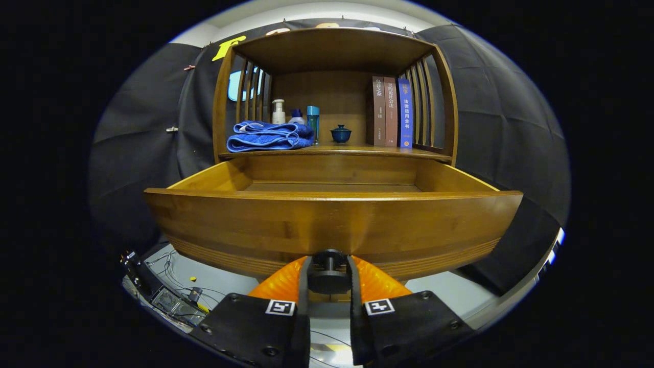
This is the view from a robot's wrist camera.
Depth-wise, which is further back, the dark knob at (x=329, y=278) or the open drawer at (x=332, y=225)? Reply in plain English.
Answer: Ranking the dark knob at (x=329, y=278) and the open drawer at (x=332, y=225) by depth, the farther comes out as the open drawer.
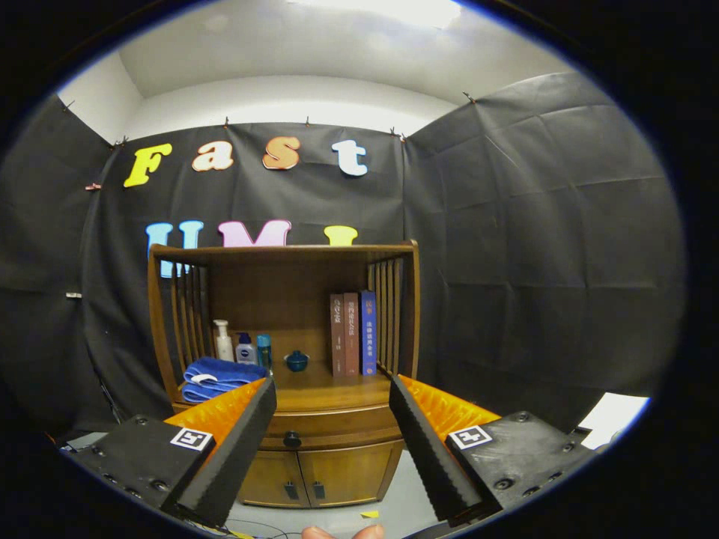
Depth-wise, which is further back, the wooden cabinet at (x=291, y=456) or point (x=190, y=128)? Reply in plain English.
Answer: Ranking the wooden cabinet at (x=291, y=456) and point (x=190, y=128) by depth, the farther comes out as point (x=190, y=128).
